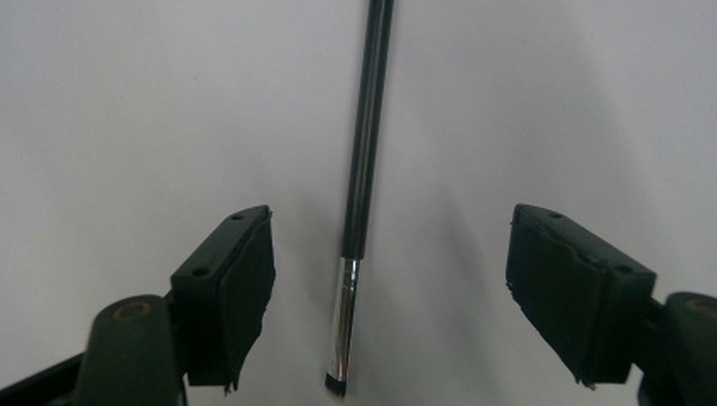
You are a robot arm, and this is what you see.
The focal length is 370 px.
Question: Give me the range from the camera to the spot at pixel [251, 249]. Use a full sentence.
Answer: The z-distance from the camera to the spot at pixel [251, 249] is 78 millimeters.

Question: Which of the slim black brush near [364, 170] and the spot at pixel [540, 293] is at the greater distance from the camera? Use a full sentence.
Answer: In this photo, of the slim black brush near [364, 170] and the spot at pixel [540, 293], the more distant one is the slim black brush near [364, 170].

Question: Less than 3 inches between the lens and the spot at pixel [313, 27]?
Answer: No.

